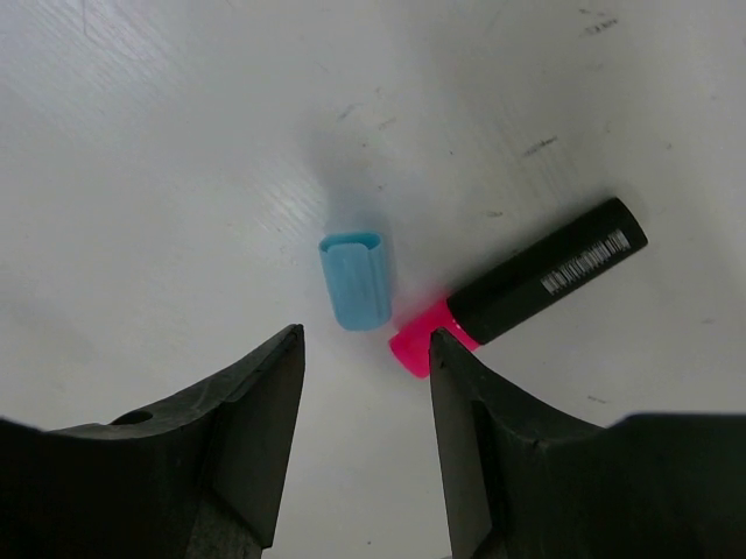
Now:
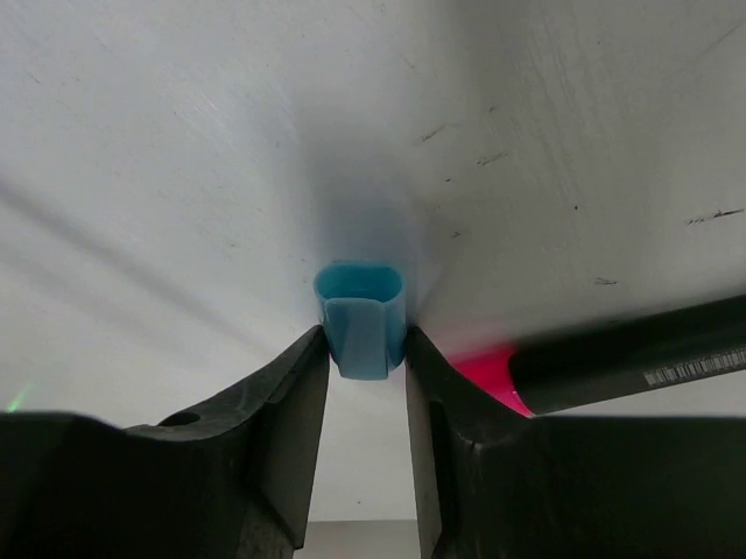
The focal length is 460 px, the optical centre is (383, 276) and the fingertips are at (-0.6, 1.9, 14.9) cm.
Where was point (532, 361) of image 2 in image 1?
[465, 297]
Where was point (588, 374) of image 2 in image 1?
[504, 293]
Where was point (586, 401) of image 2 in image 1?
[511, 319]
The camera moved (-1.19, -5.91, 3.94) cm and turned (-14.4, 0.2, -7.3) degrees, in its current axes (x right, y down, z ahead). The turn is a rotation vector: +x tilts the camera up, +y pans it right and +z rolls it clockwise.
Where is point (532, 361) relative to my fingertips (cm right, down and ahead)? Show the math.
In image 1: (465, 297)
Lens distortion: small
Without the rotation = (465, 297) rotated by (14.4, -0.2, 7.3) degrees = (469, 191)
Shift in y = 191 − 361 = -170 px
Pixels from centre = 191 − 276 = -85 px
Depth = (focal length × move down − pixels from centre × move ahead) / shift = (460 × (-5.91) − (-85) × 3.94) / (-170) = (-2718.6 − (-334.9)) / (-170) = -2383.7 / (-170) = 14.0 cm
Right of the camera = (x − centre x) × depth / focal length = (532 − 383) × 14.0 / 460 = 4.5 cm
Down from the camera = (y − centre y) × depth / focal length = (361 − 276) × 14.0 / 460 = 2.6 cm
Offset = (right, down, depth) − fingertips = (4.5, 2.6, 14.0) − (-0.6, 1.9, 14.9) = (5.1, 0.7, -0.9) cm
Would the fingertips close on that exact spot? no
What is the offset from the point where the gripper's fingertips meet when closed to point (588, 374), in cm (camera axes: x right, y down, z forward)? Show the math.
In image 1: (504, 293)
Lens distortion: small
Without the rotation = (504, 293) rotated by (14.4, -0.2, 7.3) degrees = (509, 192)
Shift in y = 192 − 374 = -182 px
Pixels from centre = 192 − 276 = -84 px
Depth = (focal length × move down − pixels from centre × move ahead) / shift = (460 × (-5.91) − (-84) × 3.94) / (-182) = (-2718.6 − (-330.96)) / (-182) = -2387.64 / (-182) = 13.1 cm
Right of the camera = (x − centre x) × depth / focal length = (588 − 383) × 13.1 / 460 = 5.8 cm
Down from the camera = (y − centre y) × depth / focal length = (374 − 276) × 13.1 / 460 = 2.8 cm
Offset = (right, down, depth) − fingertips = (5.8, 2.8, 13.1) − (-0.6, 1.9, 14.9) = (6.4, 0.9, -1.8) cm
Would the fingertips close on that exact spot? no
